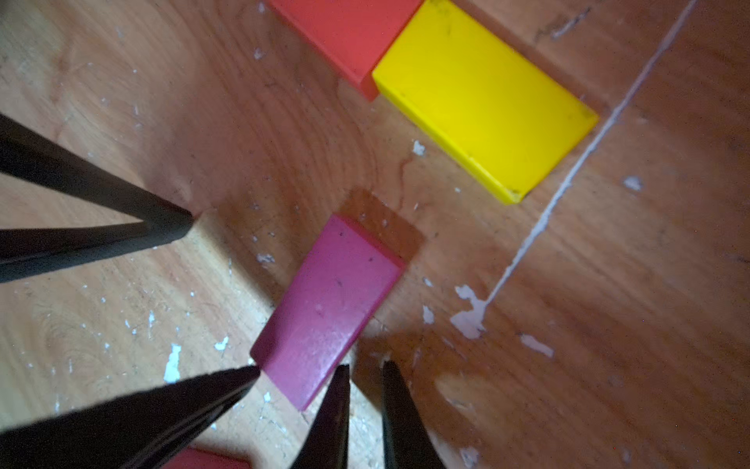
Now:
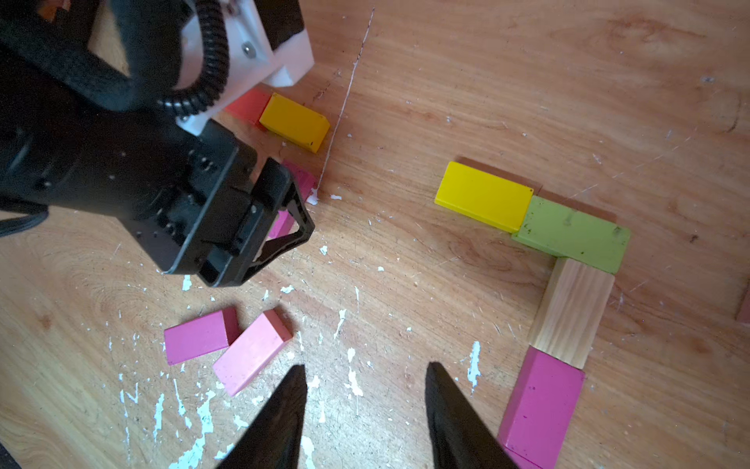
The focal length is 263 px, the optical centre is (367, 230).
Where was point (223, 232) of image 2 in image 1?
moved
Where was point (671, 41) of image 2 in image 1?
out of view
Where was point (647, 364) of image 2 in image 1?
out of view
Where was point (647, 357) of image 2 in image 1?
out of view
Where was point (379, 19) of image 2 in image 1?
out of view
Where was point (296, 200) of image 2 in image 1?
moved
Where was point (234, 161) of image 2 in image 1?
moved
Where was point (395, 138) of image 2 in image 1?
out of view
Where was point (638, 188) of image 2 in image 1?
out of view
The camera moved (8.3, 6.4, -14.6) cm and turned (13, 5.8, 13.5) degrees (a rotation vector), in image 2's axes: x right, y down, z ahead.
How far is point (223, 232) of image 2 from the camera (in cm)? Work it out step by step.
Same point in image 1: it moved, so can't triangulate
Depth by eye ≈ 13.5 cm
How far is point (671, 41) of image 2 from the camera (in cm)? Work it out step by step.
Same point in image 1: out of view, so can't triangulate
Depth by eye ≈ 19.1 cm
